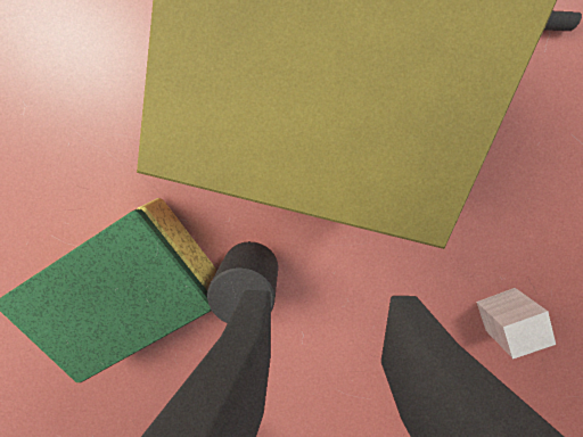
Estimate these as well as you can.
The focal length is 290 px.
Query: Checking: how far is the cylinder at (241, 275) from my camera right now? (Unit: centimetres) A rough figure will do.
Result: 12 cm
Query: How far from the box at (335, 102) is the block at (516, 322)? (Unit: centimetres) A rough figure will do.
Result: 15 cm
Query: Any idea how far the surface at (430, 56) is from the cylinder at (241, 275)? (Unit: centimetres) A rough figure will do.
Result: 10 cm
Query: Guess how far the block at (516, 322) is from the lens. (Unit: centimetres) A rough figure will do.
Result: 14 cm
Query: Quick check: how far is the surface at (563, 222) from the sponge at (114, 293)? (Unit: centimetres) A rough figure will do.
Result: 22 cm
Query: Please identify which of the sponge at (114, 293) and the box at (335, 102) is nearest the camera.
Result: the box
Query: what is distance of the surface at (271, 235) to the camera
(Unit: centimetres) A rough figure will do.
Result: 15 cm
Query: How far is the surface at (430, 56) from me, looking through this camera? (Unit: centimetres) A rough figure will do.
Result: 6 cm
